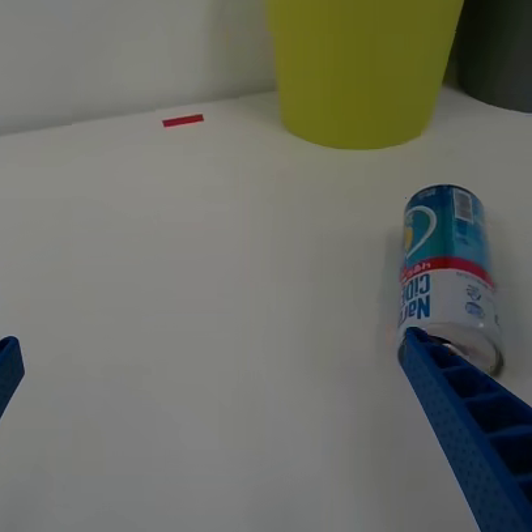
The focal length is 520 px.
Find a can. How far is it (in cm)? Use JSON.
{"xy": [448, 272], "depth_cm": 28.5}
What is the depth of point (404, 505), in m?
0.231
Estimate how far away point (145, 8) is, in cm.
55.5
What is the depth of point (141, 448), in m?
0.265
